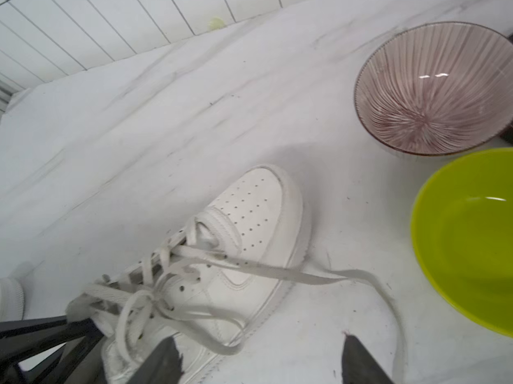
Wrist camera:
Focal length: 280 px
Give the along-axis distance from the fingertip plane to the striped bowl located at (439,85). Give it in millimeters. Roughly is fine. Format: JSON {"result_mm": 205}
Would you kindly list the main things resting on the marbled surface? A shoe with laces and two bowls.
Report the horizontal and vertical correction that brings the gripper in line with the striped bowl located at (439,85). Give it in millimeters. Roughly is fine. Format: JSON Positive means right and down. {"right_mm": 162, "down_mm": -58}
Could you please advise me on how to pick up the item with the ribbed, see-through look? Grip it gently by the rim and keep it steady, as it may be breakable.
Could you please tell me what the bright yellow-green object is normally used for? Holding or serving food.
